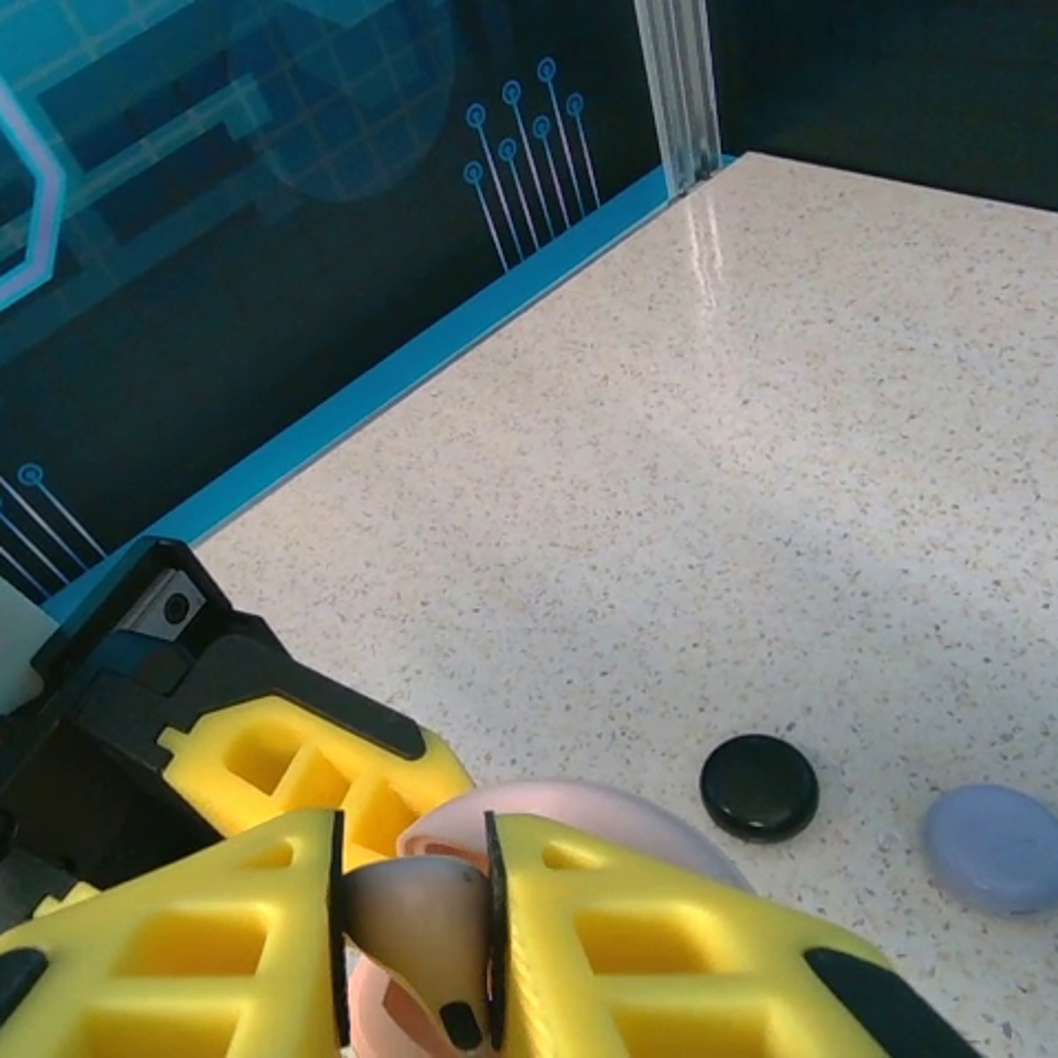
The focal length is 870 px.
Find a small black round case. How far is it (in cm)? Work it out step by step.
Location: (761, 785)
Opposite edges: (702, 789), (818, 789)
Size in pixels = 818 - 702 = 116 px
Physical size: about 4.8 cm
Depth = focal length * physical size / size in pixels = 870 * 4.8 / 116 = 36.0 cm
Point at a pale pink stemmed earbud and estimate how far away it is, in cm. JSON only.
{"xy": [424, 951], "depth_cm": 8.0}
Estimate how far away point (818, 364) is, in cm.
55.4
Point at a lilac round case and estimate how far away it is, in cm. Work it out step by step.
Location: (999, 843)
Opposite edges: (965, 900), (1033, 799)
Size in pixels = sqrt((1033 - 965)^2 + (900 - 799)^2) = 122 px
Physical size: about 4.8 cm
Depth = focal length * physical size / size in pixels = 870 * 4.8 / 122 = 34.2 cm
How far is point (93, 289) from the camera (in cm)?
61.1
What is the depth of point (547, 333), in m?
0.680
